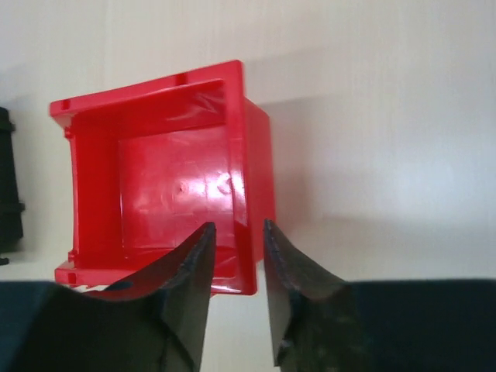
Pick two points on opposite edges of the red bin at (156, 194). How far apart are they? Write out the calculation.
Physical size ≈ 15.6 cm
Edge pixels: (73, 183), (273, 176)
Apparent size = √((273 − 73)² + (183 − 176)²) = 200 px
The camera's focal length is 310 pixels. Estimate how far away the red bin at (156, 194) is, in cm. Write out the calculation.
Depth = focal length × physical size ÷ apparent size = 310 × 15.6 ÷ 200 = 24.2 cm
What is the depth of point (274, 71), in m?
0.232
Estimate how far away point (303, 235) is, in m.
0.223
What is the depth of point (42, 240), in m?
0.323
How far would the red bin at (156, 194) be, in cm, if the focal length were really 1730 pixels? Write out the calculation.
Depth = focal length × physical size ÷ apparent size = 1730 × 15.6 ÷ 200 = 134.9 cm
